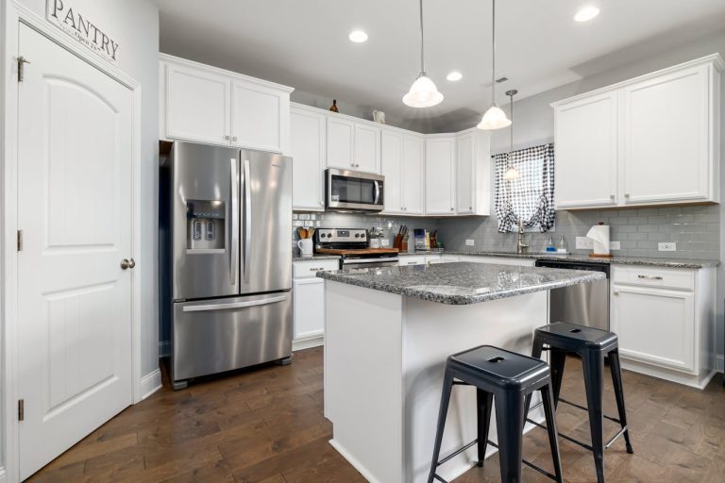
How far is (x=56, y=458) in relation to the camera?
5.65ft

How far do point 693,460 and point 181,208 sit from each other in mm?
3266

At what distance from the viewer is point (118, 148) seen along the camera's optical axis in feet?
7.09

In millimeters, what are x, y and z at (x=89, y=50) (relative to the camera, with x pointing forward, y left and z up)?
(1929, 1505, 1053)

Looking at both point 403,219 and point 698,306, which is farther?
point 403,219

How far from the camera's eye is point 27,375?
5.28 ft

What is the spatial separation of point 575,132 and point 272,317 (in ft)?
10.8

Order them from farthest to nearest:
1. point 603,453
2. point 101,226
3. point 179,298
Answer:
point 179,298
point 101,226
point 603,453

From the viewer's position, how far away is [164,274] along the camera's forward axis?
3.02 meters

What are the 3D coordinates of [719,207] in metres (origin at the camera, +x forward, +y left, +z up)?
(2.80, -2.86, 0.28)

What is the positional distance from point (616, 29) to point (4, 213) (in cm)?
410

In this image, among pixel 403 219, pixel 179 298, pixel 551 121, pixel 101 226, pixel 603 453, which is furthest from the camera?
pixel 403 219

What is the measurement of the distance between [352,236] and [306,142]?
48.3 inches

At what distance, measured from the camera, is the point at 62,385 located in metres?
1.78

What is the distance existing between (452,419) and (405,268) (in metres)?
0.79

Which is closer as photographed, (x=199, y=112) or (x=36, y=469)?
(x=36, y=469)

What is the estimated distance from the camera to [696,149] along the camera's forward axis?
2.67 m

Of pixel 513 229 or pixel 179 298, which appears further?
pixel 513 229

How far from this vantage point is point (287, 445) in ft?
5.98

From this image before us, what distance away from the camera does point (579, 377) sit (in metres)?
2.71

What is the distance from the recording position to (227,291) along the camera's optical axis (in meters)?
2.65

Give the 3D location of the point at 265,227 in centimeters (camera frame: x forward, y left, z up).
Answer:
(282, 78, 11)

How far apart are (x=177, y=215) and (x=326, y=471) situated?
1.90 metres
